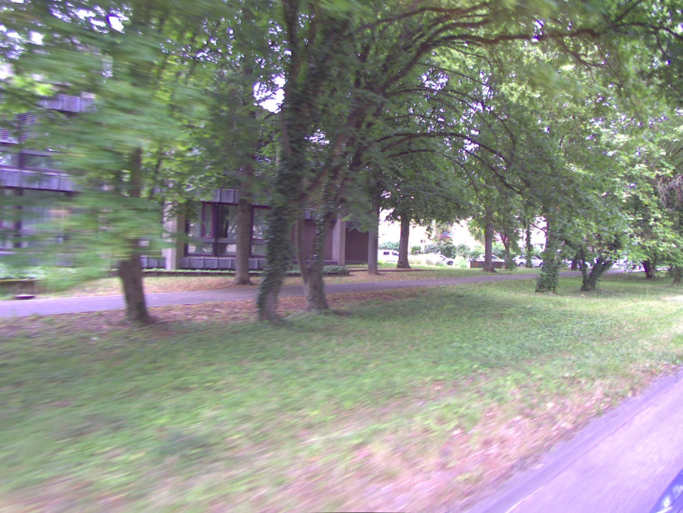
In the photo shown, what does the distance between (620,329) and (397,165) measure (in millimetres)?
11991

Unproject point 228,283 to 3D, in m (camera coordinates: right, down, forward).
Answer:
(-4.15, 0.96, 15.78)

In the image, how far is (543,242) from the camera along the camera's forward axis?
37.2 ft

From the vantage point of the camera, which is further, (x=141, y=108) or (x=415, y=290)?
(x=415, y=290)

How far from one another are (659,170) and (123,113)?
15747 mm

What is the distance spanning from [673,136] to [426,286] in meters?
9.32

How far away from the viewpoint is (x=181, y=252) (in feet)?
64.0

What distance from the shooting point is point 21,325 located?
26.2ft

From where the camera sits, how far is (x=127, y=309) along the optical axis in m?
8.90

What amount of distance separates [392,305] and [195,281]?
8.15 m

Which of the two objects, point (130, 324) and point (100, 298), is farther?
point (100, 298)

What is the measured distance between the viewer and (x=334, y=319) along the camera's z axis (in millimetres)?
9258

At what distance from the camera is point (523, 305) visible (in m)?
11.2

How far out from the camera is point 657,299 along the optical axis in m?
12.7

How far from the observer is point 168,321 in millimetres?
8891

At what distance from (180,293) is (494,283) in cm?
1266

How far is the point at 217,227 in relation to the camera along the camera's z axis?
24.8 metres

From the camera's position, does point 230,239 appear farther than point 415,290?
Yes

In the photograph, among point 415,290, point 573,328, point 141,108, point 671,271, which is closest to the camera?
point 141,108

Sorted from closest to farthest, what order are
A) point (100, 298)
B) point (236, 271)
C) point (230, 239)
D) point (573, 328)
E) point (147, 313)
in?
point (573, 328)
point (147, 313)
point (100, 298)
point (236, 271)
point (230, 239)

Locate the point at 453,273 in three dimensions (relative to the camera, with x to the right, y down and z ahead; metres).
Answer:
(6.54, 0.94, 24.53)

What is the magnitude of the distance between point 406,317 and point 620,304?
6412mm

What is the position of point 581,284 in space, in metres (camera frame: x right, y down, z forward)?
(10.98, 1.25, 18.92)
